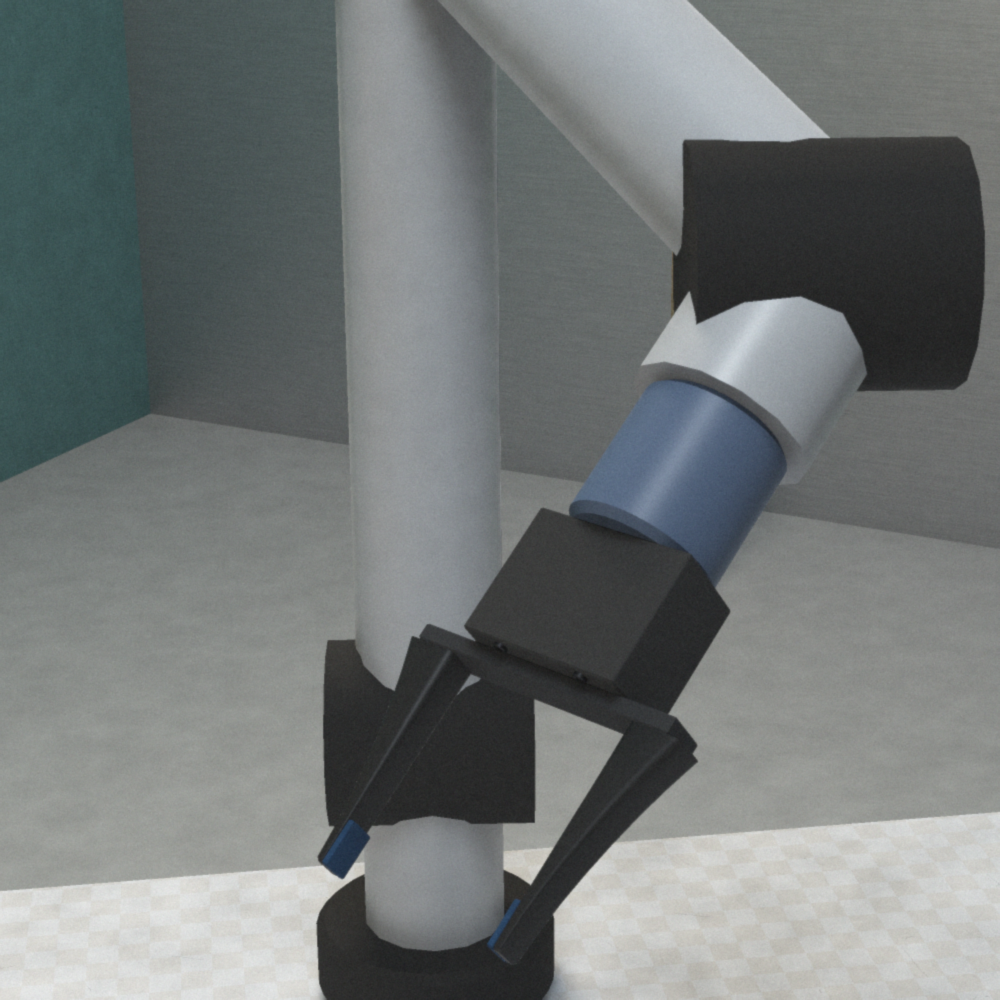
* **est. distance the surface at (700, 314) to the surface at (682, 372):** 20 mm.
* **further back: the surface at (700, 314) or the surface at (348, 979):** The surface at (348, 979).
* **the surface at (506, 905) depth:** 1038 mm.
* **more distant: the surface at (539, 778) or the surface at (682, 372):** The surface at (539, 778).
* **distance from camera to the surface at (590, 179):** 3476 mm.
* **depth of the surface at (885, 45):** 3187 mm.
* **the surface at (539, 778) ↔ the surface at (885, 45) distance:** 1259 mm.
